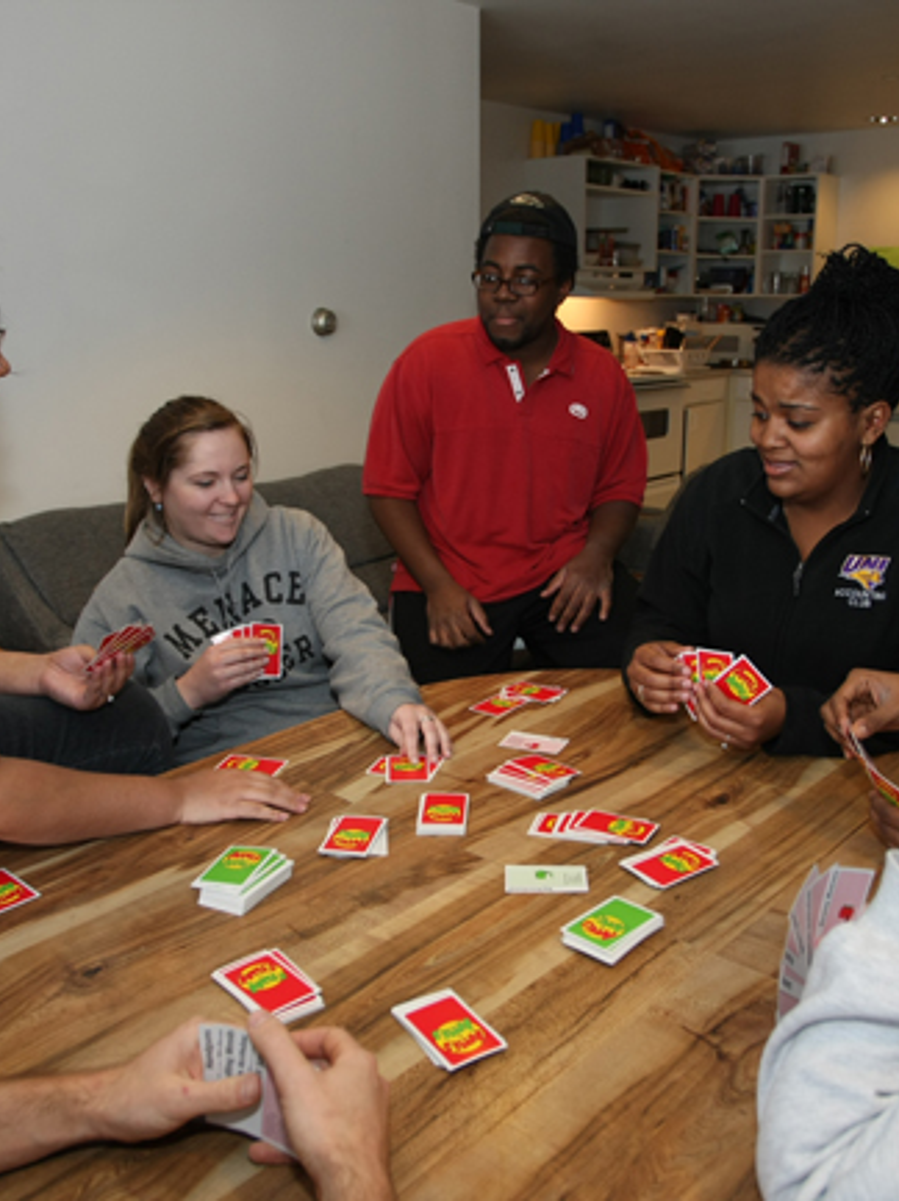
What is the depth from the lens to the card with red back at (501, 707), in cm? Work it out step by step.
Opposite edges: (469, 710), (526, 701)
Physical size parallel to the image plane ≈ 11.6 cm
Apparent size = √((526 − 469)² + (710 − 701)²) = 58 px
Focal length ≈ 1040 px
Distance from the camera = focal length × physical size ÷ apparent size = 1040 × 11.6 ÷ 58 = 208.0 cm
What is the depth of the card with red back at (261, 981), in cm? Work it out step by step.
Opposite edges: (212, 973), (323, 1006)
Physical size parallel to the image plane ≈ 13.3 cm
Apparent size = √((323 − 212)² + (1006 − 973)²) = 116 px
Distance from the camera = focal length × physical size ÷ apparent size = 1040 × 13.3 ÷ 116 = 119.2 cm
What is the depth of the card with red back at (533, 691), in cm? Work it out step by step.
Opposite edges: (502, 687), (563, 696)
Physical size parallel to the image plane ≈ 12.8 cm
Apparent size = √((563 − 502)² + (696 − 687)²) = 62 px
Distance from the camera = focal length × physical size ÷ apparent size = 1040 × 12.8 ÷ 62 = 214.7 cm
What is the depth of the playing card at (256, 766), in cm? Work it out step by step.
Opposite edges: (220, 761), (284, 768)
Physical size parallel to the image plane ≈ 11.3 cm
Apparent size = √((284 − 220)² + (768 − 761)²) = 64 px
Distance from the camera = focal length × physical size ÷ apparent size = 1040 × 11.3 ÷ 64 = 183.6 cm
